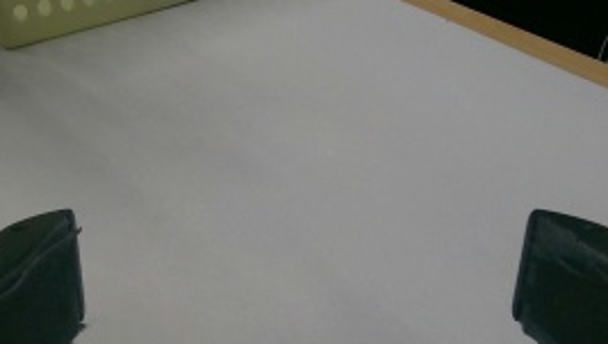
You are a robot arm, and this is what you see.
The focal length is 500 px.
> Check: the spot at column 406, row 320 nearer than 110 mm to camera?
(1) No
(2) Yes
(1)
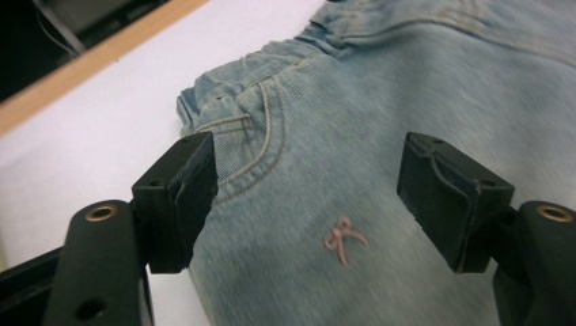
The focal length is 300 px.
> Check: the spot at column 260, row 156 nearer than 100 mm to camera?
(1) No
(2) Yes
(1)
